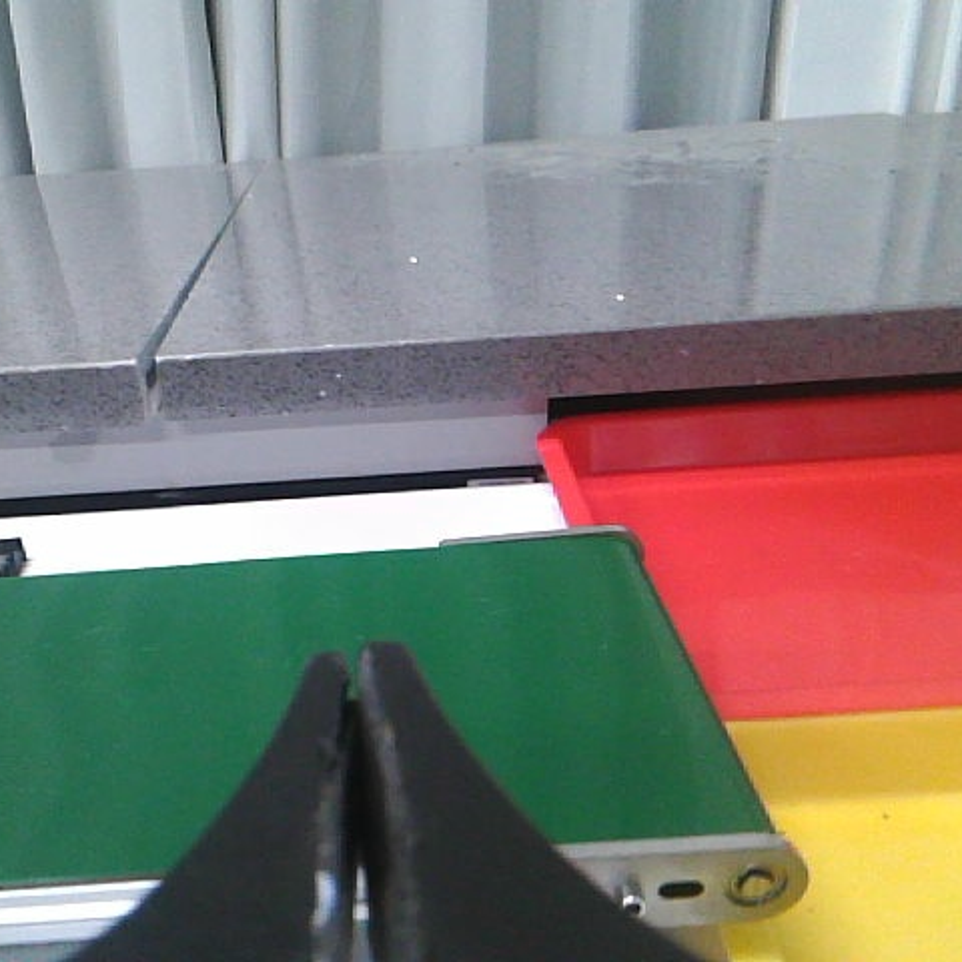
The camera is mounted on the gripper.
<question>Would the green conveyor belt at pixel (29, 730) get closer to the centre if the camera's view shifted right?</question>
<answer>No</answer>
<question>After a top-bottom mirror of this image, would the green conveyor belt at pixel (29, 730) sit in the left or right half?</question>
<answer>Left</answer>
